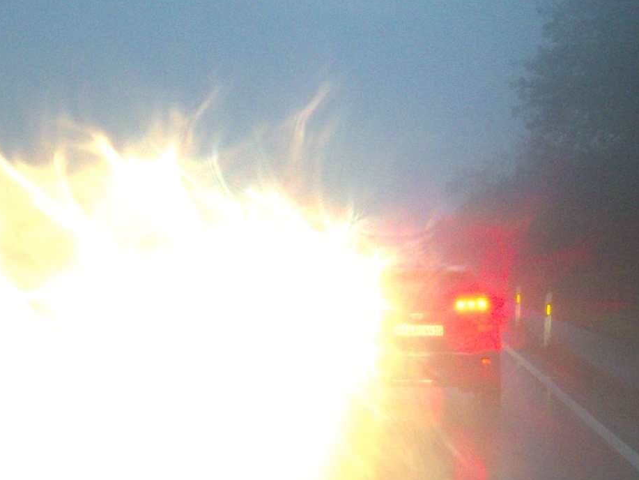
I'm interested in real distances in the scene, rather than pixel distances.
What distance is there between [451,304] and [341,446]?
1786 mm

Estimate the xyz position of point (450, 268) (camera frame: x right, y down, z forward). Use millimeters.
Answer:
(1317, 284, 23962)

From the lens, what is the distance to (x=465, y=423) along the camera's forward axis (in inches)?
945

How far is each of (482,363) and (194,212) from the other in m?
15.5

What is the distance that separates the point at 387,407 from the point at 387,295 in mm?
1112

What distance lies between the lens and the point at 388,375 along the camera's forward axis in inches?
943

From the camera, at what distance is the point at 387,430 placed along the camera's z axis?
2385 cm

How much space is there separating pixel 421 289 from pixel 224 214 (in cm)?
1491

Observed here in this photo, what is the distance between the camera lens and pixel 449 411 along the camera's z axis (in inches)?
945

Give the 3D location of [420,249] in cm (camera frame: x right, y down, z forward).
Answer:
(101, 9, 2386)

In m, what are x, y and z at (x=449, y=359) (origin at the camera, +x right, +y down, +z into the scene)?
(1.29, 1.19, 23.82)

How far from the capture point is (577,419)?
23.8 meters

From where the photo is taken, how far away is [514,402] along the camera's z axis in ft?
78.3

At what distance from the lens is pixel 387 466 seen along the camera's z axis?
23.9m

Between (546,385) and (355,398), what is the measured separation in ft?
6.31

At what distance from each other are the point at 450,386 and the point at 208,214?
15056mm

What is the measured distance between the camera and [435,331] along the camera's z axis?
23.9 m

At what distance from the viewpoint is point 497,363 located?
23.9 meters
